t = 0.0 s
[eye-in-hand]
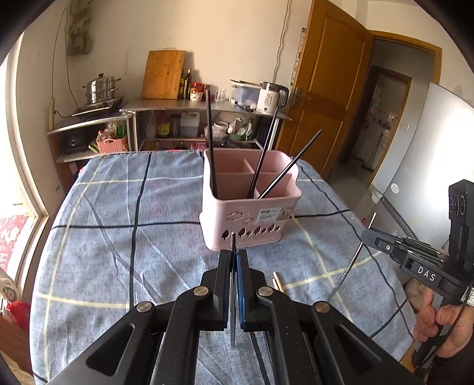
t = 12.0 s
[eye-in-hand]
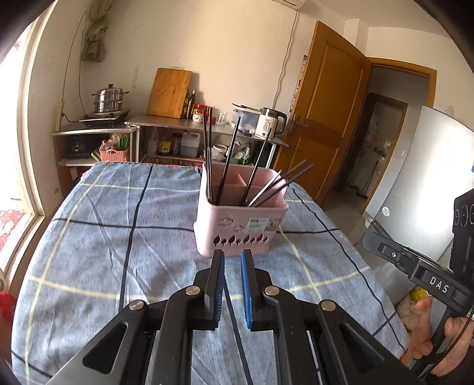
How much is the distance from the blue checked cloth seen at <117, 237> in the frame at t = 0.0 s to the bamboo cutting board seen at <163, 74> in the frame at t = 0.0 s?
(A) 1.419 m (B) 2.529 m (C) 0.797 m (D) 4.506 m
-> (A) 1.419 m
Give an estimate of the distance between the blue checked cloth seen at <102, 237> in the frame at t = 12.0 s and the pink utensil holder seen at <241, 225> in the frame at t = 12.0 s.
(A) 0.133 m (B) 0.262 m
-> (B) 0.262 m
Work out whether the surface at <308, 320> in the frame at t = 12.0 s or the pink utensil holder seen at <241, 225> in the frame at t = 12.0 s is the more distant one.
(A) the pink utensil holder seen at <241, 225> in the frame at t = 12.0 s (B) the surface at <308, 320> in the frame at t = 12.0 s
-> (A) the pink utensil holder seen at <241, 225> in the frame at t = 12.0 s
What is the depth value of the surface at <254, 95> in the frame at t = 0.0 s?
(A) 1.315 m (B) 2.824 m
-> (A) 1.315 m
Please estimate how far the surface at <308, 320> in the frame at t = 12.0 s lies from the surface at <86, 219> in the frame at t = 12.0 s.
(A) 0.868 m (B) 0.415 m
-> (B) 0.415 m
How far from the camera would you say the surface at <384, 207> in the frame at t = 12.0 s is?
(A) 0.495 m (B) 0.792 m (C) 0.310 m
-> (B) 0.792 m
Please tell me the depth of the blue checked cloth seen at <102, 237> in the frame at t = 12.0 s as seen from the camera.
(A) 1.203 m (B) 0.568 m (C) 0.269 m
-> (C) 0.269 m
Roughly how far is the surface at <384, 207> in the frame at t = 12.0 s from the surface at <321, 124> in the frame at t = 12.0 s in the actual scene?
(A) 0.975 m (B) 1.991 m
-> (A) 0.975 m
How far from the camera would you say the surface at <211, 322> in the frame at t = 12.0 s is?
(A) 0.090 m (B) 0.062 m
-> (B) 0.062 m
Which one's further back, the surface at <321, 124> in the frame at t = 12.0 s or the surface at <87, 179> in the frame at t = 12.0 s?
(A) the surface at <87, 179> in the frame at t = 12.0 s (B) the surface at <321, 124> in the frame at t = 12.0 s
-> (B) the surface at <321, 124> in the frame at t = 12.0 s
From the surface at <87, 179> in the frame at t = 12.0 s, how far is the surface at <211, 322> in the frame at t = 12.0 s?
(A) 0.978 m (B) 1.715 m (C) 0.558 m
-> (C) 0.558 m
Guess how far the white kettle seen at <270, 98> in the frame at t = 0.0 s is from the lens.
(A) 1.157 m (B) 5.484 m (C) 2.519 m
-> (A) 1.157 m
